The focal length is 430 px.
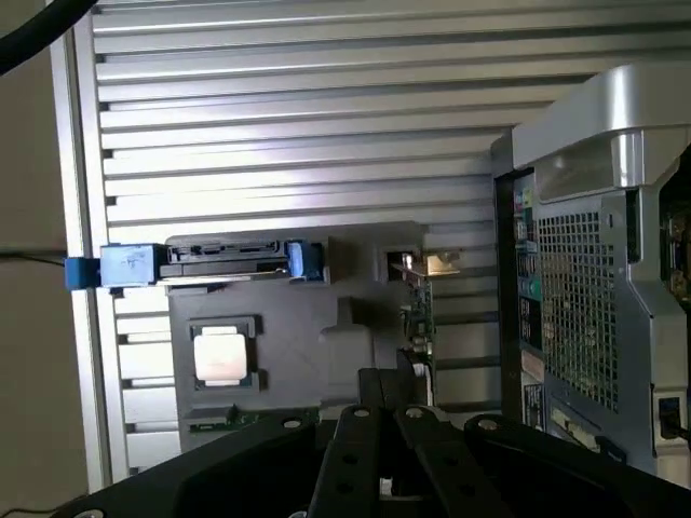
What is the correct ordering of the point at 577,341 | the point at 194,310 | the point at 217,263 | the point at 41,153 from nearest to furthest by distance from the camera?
1. the point at 217,263
2. the point at 577,341
3. the point at 194,310
4. the point at 41,153

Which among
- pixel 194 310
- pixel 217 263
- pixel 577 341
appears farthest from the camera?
pixel 194 310

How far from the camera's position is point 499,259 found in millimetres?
348

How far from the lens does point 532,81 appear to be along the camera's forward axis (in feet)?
1.174

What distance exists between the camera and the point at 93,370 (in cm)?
36.4

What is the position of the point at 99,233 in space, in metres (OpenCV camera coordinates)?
(-0.210, -0.026, 0.361)

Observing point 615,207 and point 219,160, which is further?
point 219,160

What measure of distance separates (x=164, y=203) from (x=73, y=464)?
1.255 metres

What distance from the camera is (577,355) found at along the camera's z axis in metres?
0.265

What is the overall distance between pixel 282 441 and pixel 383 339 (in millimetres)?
267

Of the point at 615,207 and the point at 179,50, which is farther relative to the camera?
the point at 179,50

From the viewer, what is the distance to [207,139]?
35.8 centimetres

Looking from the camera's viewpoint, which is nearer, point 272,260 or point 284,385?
point 272,260

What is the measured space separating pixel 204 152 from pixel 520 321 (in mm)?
298

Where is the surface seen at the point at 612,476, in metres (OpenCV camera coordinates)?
(0.052, 0.042, 0.082)

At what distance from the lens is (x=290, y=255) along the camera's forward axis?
199 millimetres

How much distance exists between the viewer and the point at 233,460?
88 millimetres

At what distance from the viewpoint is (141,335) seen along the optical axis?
36.5 centimetres

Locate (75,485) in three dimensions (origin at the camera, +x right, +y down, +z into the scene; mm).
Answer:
(-793, 650, 1233)

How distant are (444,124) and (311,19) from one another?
142 mm

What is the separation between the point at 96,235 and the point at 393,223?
0.254 m

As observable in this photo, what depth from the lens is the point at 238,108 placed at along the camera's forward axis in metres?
0.357

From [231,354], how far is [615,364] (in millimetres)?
265
